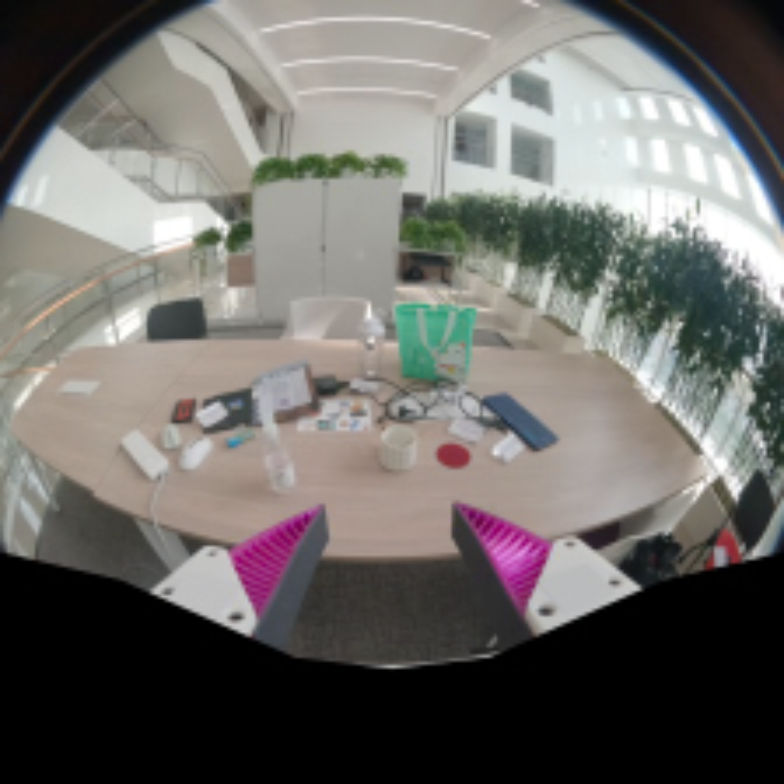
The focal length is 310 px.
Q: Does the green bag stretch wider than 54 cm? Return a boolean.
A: False
